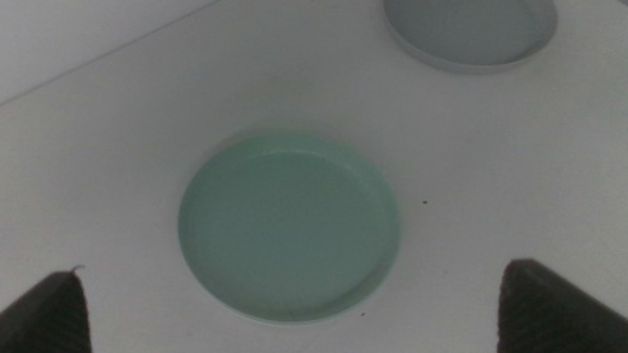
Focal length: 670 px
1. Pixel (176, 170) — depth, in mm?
629 millimetres.
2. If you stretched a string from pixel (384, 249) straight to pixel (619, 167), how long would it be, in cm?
23.6 centimetres.
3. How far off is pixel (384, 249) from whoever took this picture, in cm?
57.8 centimetres.
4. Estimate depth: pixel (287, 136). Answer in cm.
63.8 centimetres.
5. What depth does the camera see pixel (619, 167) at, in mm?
636 millimetres.
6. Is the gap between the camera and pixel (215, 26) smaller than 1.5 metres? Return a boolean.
True
